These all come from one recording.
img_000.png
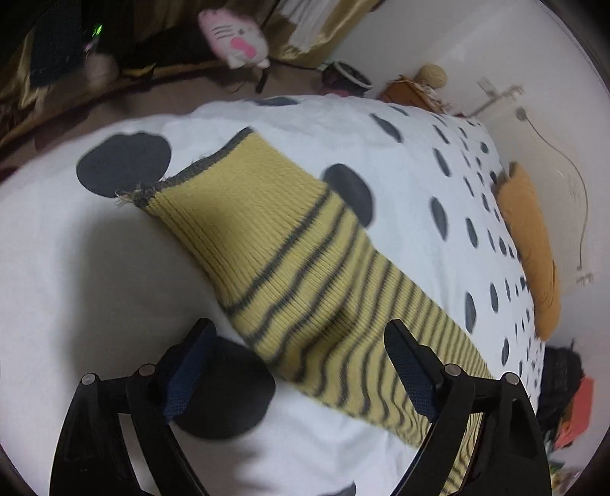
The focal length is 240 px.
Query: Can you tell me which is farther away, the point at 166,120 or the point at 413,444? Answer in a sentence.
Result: The point at 413,444 is deeper.
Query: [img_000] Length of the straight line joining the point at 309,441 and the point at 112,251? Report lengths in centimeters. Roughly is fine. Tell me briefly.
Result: About 17 centimetres apart.
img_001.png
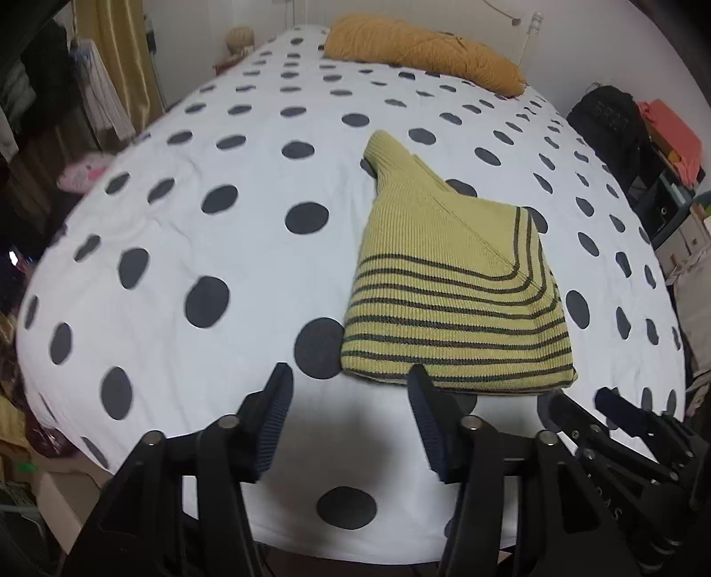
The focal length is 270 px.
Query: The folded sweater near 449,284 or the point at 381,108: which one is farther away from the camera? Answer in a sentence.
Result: The point at 381,108 sits farther back.
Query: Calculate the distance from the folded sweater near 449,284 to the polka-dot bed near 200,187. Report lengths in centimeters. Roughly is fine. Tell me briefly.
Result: Looks like 40 centimetres.
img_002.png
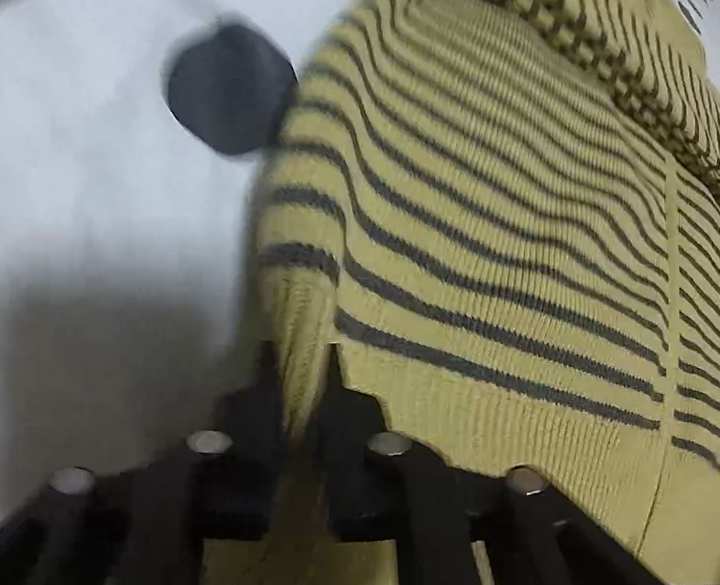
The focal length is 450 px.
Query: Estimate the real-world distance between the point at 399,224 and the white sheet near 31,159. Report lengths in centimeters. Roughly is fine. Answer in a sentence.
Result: The distance is about 12 centimetres.
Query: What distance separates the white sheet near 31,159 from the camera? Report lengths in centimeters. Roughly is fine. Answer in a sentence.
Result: It's about 11 centimetres away.
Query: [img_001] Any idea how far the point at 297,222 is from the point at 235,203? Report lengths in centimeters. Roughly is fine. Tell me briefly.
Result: Roughly 11 centimetres.
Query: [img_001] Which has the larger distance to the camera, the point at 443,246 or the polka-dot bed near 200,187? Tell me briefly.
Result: the polka-dot bed near 200,187
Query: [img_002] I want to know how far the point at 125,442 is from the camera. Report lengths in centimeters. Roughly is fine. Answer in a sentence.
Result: I'd estimate 11 centimetres.
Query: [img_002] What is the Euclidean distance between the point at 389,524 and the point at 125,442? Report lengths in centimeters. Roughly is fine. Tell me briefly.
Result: 8 centimetres or so.
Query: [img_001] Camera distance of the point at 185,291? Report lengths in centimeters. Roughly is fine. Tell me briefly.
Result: Roughly 29 centimetres from the viewpoint.
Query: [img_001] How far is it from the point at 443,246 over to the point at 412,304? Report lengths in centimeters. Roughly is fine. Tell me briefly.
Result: Roughly 8 centimetres in a straight line.
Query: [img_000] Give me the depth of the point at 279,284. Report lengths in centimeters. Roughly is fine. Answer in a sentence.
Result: It's roughly 14 centimetres from the lens.
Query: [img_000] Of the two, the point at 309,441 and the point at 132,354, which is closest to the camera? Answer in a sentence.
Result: The point at 132,354 is the nearer one.
